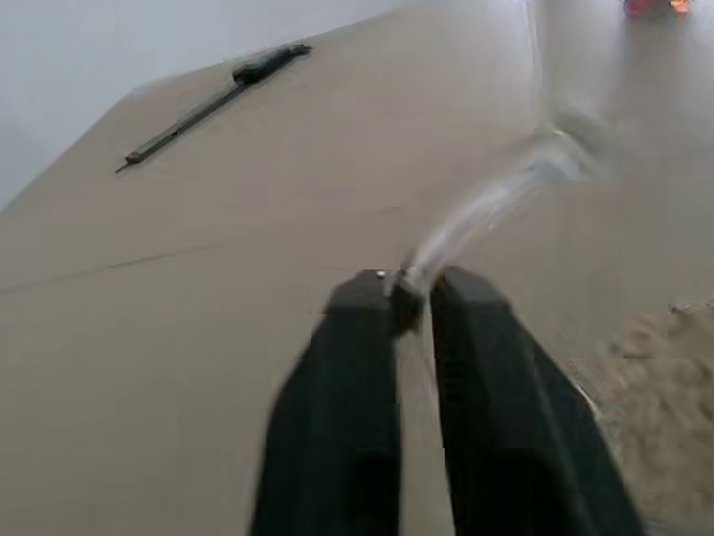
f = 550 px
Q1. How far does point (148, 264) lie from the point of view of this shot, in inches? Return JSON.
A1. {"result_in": 10.9}

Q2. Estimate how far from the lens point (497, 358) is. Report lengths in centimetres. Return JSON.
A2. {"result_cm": 6.9}

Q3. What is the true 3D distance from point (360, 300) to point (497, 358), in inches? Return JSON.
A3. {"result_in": 0.9}

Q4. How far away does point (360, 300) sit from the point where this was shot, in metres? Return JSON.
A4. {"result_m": 0.083}

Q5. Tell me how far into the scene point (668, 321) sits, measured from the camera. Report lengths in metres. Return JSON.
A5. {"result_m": 0.142}

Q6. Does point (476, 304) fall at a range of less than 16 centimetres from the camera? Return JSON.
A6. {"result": true}

